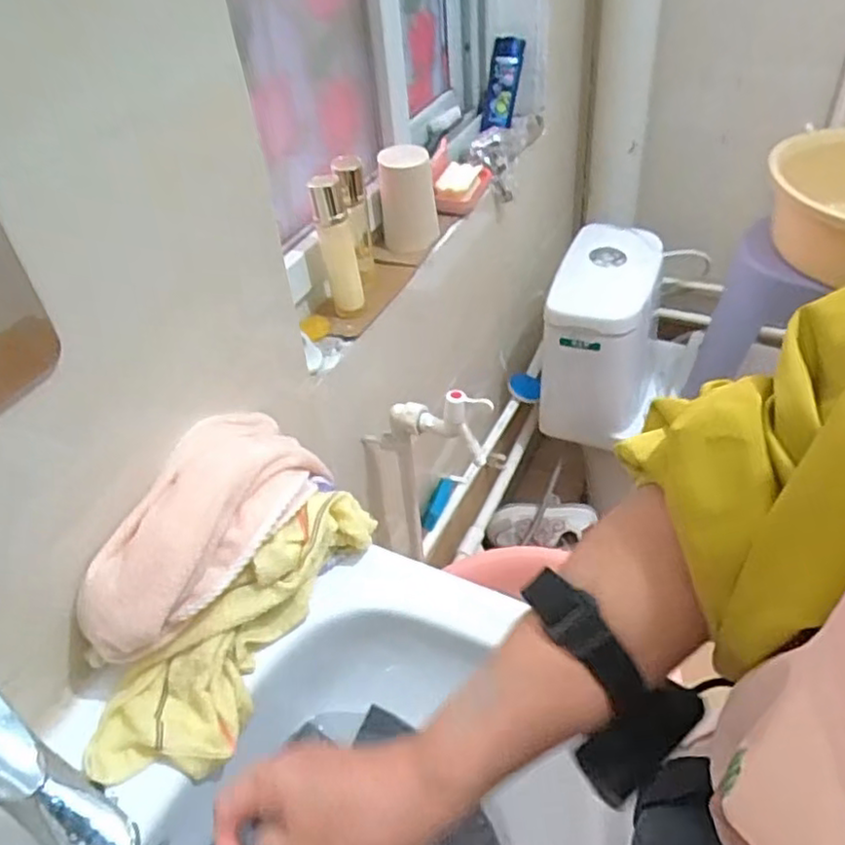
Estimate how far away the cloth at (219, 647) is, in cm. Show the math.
Edges: (315, 493), (126, 781)
Physical size: about 27.6 cm
Size in the image = sqrt((315 - 126)^2 + (781 - 493)^2) = 344 px
Focal length: about 670 px
Depth = focal length * physical size / size in the image = 670 * 27.6 / 344 = 53.8 cm
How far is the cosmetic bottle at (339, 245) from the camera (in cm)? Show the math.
Edges: (321, 175), (351, 313)
Physical size: about 17.2 cm
Size in the image = sqrt((351 - 321)^2 + (313 - 175)^2) = 141 px
Depth = focal length * physical size / size in the image = 670 * 17.2 / 141 = 81.7 cm
